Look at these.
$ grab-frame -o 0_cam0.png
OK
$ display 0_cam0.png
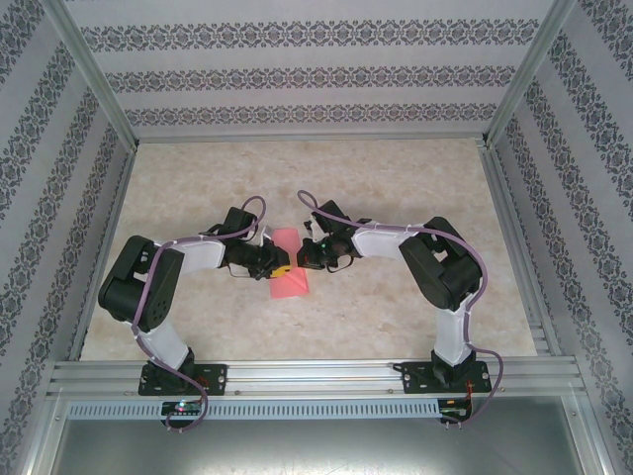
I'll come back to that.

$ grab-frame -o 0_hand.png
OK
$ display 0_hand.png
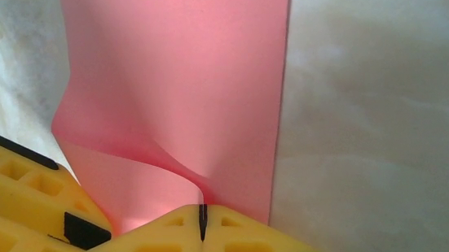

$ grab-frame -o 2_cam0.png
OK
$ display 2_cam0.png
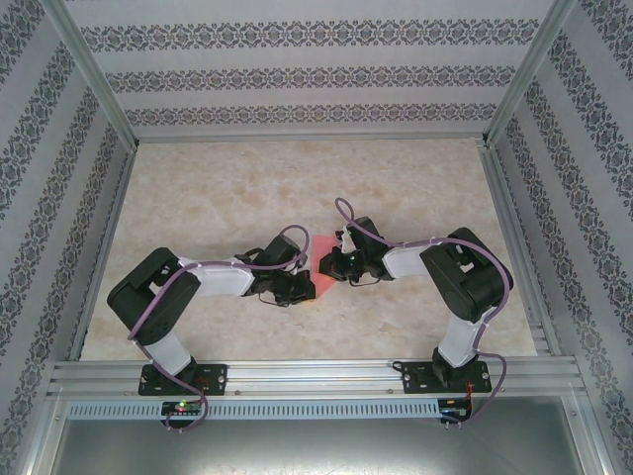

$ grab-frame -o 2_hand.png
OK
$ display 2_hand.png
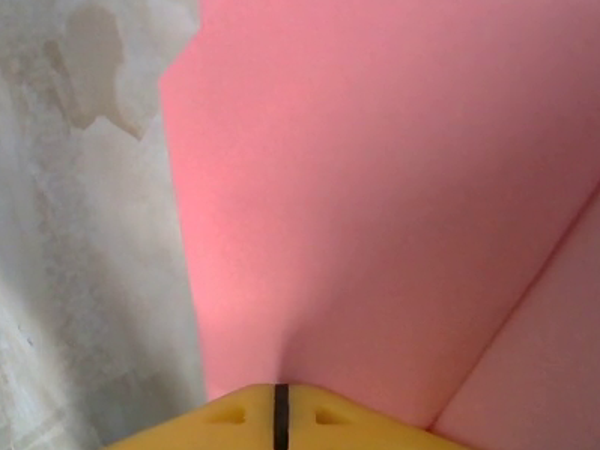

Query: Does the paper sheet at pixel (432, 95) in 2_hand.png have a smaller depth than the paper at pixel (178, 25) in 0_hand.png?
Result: yes
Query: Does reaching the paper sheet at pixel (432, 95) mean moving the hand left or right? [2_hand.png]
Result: right
